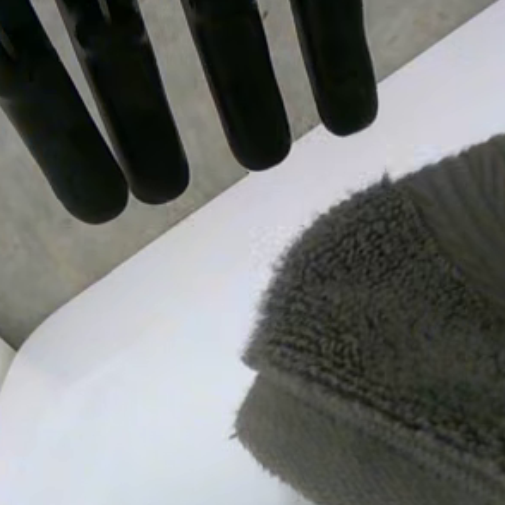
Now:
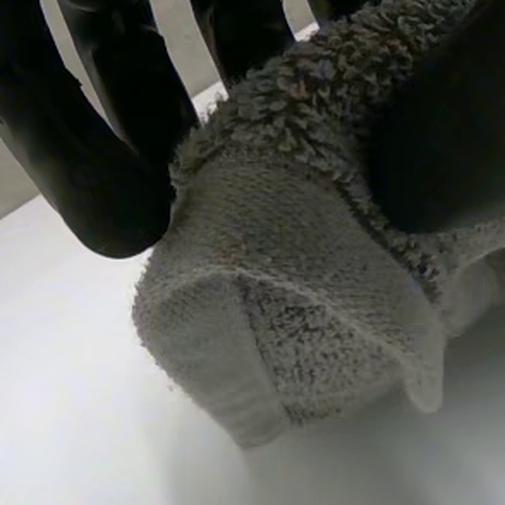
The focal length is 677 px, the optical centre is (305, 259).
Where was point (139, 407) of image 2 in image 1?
[266, 500]
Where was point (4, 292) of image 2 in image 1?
[152, 322]
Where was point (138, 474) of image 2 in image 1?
out of view
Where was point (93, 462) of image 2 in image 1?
out of view
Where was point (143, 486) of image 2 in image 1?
out of view
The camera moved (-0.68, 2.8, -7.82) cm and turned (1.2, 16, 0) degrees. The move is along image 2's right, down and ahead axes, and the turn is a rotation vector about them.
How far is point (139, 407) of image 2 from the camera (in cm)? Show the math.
Match in image 1: (266, 500)
Lens distortion: small
Corrected for the turn = (266, 500) rotated by (-1.2, -16, 0) degrees = (67, 531)
Parallax in y = 531 - 407 = 124 px
Pixels from centre = 531 - 259 = 272 px
Depth = (focal length * move down - pixels from centre * move ahead) / parallax = (677 * 2.8 - 272 * (-7.82)) / 124 = (1895.6 - (-2127.04)) / 124 = 4022.64 / 124 = 32.4 cm
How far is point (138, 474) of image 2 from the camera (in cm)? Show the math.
Match in image 1: out of view, so can't triangulate
Depth ~ 29.1 cm
